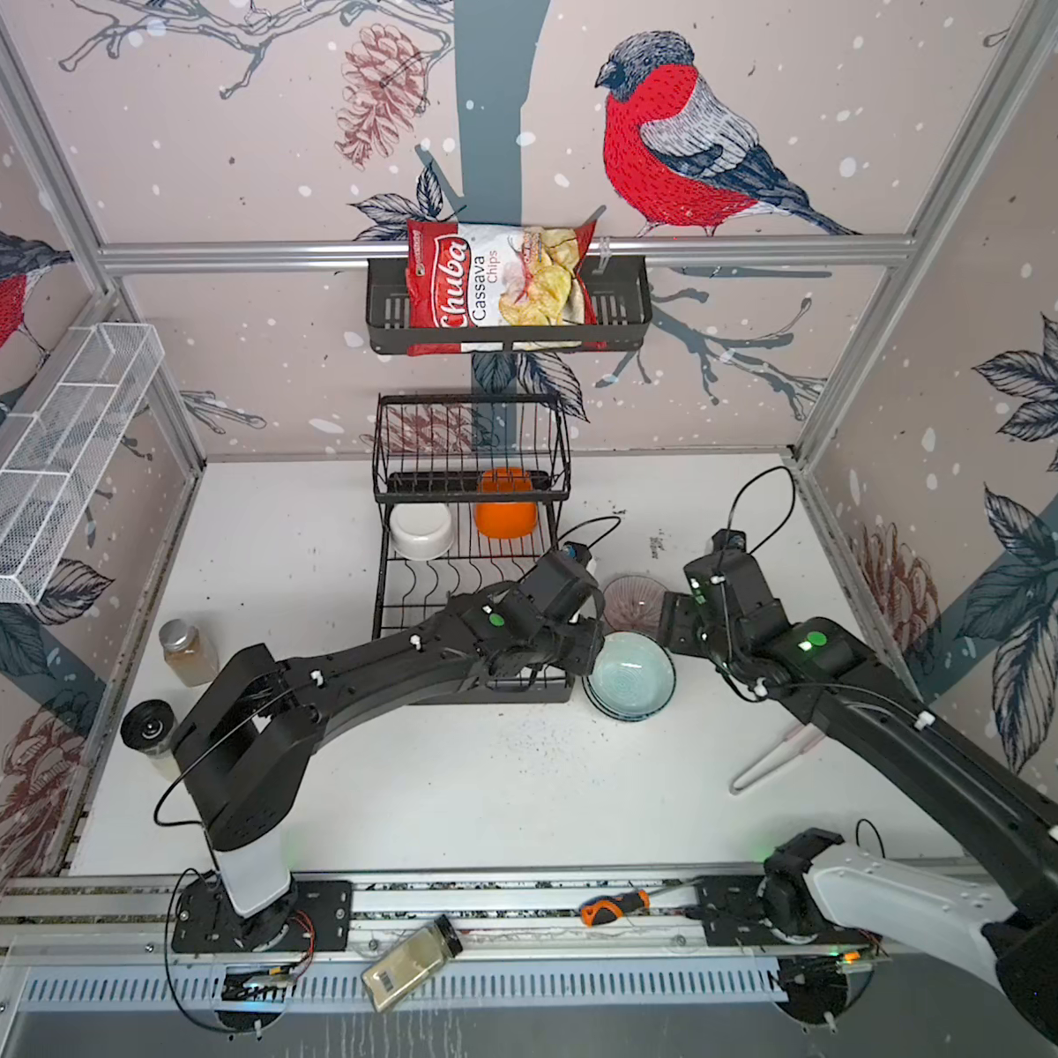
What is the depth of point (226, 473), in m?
1.239
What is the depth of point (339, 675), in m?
0.497
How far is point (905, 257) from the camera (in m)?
0.937
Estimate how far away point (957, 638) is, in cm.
89.4
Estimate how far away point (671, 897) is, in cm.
76.3
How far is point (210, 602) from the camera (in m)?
1.035
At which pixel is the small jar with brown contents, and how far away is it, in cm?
(189, 653), 87.8 cm
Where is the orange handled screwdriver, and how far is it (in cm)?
(607, 909), 73.4 cm
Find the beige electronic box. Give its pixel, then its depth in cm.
(392, 976), 67.6 cm
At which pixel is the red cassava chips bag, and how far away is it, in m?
(473, 288), 0.884 m
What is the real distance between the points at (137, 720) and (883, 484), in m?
1.197
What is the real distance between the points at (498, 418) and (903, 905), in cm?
90.5
